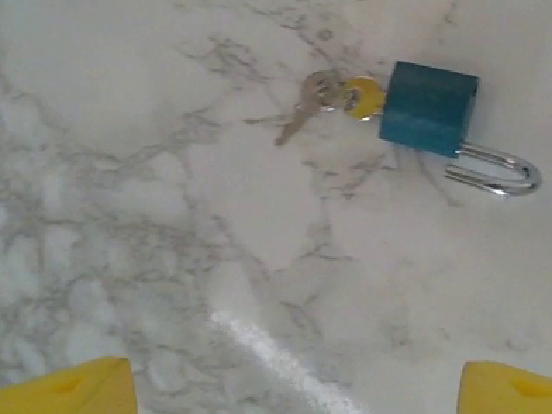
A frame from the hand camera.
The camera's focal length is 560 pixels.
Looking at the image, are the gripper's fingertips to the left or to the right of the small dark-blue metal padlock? left
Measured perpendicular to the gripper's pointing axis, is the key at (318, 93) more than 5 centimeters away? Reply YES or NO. NO
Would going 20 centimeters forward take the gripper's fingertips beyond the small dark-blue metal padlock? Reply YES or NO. YES
